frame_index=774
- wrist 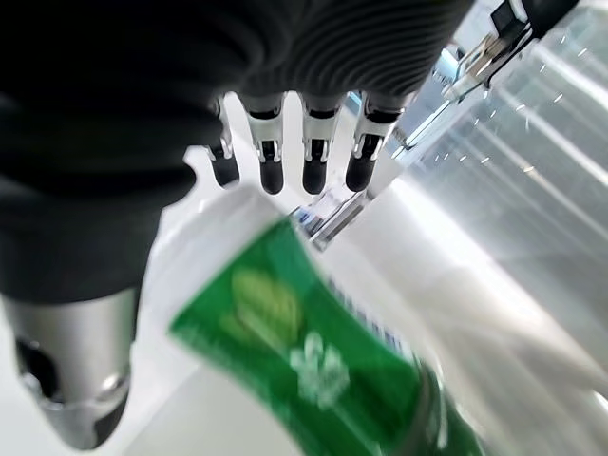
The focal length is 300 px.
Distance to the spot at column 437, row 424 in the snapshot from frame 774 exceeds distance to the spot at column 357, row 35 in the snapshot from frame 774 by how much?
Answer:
4.1 centimeters
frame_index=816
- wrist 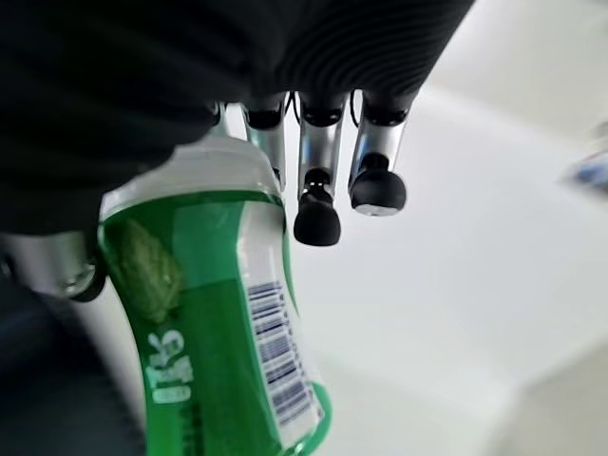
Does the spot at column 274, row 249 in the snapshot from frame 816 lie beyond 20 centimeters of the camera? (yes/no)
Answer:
no
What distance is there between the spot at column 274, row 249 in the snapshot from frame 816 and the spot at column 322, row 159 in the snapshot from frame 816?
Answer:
5.7 centimeters
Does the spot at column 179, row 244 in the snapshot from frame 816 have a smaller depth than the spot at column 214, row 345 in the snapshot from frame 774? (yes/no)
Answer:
yes
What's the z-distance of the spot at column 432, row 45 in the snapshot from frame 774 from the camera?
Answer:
7.0 centimeters
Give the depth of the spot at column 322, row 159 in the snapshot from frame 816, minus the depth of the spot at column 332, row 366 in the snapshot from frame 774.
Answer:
2.4 centimeters
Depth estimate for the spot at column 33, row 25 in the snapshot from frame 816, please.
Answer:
3.8 centimeters
